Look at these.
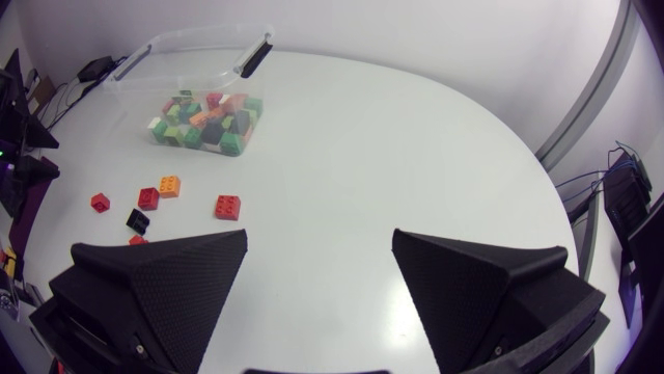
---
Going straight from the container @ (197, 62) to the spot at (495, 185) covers six hundred sixty-four millimetres.
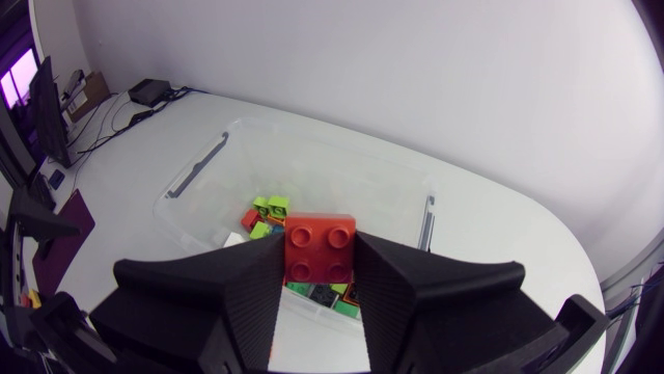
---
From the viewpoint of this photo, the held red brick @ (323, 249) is ninety-eight millimetres away.
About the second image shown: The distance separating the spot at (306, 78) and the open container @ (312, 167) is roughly three hundred twenty-three millimetres.
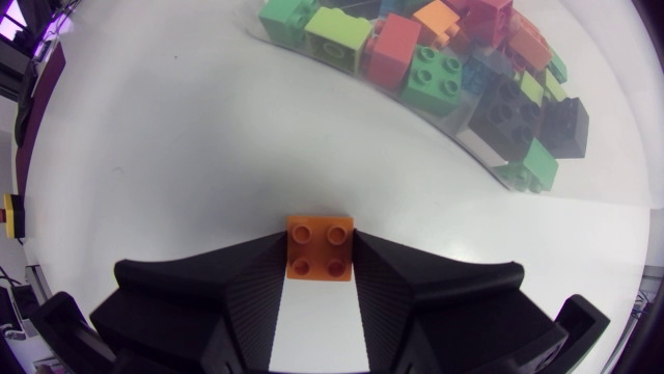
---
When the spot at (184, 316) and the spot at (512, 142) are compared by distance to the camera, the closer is the spot at (184, 316).
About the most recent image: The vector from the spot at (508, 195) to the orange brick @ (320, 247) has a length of one hundred thirty millimetres.
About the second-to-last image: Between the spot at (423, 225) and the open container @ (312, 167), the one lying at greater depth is the open container @ (312, 167).
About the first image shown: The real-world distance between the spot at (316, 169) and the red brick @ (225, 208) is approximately one hundred fifty-eight millimetres.
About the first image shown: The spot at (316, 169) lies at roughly three hundred eighty-eight millimetres from the camera.
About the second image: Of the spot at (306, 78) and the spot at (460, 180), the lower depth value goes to the spot at (460, 180).
